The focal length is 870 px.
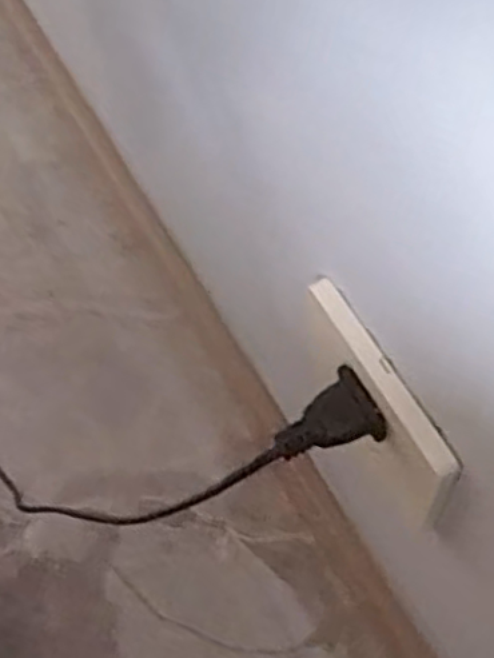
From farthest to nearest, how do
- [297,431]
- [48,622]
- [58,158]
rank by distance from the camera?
1. [58,158]
2. [48,622]
3. [297,431]

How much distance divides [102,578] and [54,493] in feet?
0.247

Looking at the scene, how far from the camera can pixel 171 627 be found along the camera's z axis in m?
0.631

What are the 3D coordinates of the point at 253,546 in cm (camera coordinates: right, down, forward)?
(0.5, 16.3, 64.9)

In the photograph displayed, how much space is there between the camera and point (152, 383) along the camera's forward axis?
0.710 m

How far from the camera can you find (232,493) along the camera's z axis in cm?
66.1

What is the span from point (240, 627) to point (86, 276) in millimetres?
321

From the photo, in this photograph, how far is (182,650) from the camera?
2.049 feet

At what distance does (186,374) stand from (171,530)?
12.8 cm

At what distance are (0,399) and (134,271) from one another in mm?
154

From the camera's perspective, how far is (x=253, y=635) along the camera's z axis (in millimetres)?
627

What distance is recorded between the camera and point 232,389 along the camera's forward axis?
0.699 meters

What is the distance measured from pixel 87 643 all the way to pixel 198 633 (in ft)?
0.261

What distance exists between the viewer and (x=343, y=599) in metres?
0.632

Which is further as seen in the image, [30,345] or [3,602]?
[30,345]

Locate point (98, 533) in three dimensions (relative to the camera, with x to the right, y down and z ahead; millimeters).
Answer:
(-111, 153, 653)

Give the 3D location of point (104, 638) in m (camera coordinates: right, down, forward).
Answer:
(-0.102, 0.223, 0.627)

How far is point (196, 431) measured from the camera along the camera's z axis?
0.685 metres

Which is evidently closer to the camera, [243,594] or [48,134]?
[243,594]

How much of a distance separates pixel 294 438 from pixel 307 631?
35.9 centimetres

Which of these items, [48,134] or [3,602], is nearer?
[3,602]

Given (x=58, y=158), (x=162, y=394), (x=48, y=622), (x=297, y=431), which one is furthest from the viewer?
(x=58, y=158)

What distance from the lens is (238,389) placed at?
69.7cm
